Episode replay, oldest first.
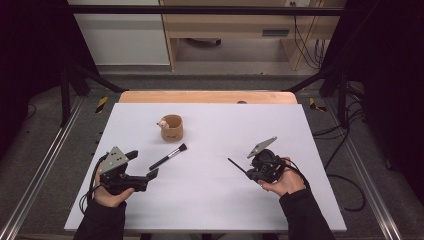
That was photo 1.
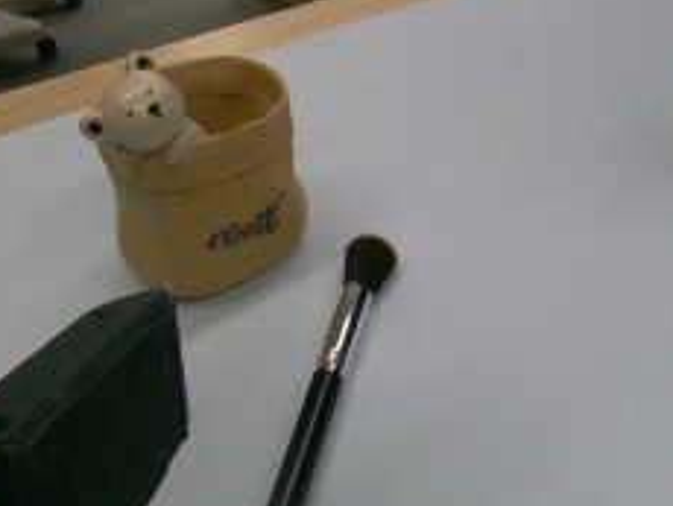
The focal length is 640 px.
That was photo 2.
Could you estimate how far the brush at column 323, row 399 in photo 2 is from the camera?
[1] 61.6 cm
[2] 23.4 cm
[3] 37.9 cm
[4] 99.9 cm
2
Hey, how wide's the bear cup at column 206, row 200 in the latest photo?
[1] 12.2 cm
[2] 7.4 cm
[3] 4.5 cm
2
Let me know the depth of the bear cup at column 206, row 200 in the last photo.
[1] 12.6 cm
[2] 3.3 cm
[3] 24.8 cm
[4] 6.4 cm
3
